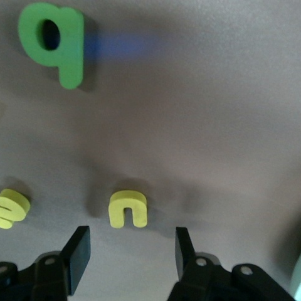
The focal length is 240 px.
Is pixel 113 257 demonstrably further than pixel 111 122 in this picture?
Yes

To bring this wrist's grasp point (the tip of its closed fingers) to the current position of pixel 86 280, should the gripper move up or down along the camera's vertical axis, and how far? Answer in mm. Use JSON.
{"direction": "down", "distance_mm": 41}

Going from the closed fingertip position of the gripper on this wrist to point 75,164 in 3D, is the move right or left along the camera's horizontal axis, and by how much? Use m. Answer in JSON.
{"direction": "left", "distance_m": 0.032}

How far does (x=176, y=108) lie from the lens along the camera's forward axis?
0.407 ft

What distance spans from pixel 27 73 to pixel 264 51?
11.1cm

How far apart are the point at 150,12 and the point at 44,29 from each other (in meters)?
0.046

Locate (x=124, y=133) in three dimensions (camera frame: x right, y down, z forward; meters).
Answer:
(-0.014, -0.009, 0.130)

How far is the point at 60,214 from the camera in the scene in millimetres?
156

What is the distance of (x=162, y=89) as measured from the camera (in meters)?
0.119

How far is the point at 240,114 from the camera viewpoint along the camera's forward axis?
127 mm

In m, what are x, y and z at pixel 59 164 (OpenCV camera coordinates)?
(-0.051, 0.008, 0.138)

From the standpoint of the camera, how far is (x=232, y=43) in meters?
0.110

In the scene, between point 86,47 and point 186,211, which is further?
point 186,211

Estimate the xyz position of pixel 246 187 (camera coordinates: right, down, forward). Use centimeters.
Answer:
(5.9, 2.3, 15.0)

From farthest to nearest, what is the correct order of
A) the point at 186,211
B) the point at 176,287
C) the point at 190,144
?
the point at 186,211 > the point at 190,144 > the point at 176,287

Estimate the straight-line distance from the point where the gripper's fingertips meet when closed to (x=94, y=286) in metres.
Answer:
0.065

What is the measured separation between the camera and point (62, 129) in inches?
5.02

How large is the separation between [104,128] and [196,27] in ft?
0.213

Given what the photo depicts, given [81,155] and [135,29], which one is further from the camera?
[81,155]

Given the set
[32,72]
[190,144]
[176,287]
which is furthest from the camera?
[190,144]

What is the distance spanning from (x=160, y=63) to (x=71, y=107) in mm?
49

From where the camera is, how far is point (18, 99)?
11.9cm

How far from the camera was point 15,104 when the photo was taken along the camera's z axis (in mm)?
120

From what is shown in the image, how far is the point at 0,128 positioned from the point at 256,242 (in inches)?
7.08

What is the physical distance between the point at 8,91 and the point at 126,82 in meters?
0.058

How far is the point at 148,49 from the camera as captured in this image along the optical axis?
11.0cm

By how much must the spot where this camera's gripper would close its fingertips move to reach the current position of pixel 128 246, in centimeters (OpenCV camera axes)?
(-0.4, 0.7, 0.8)
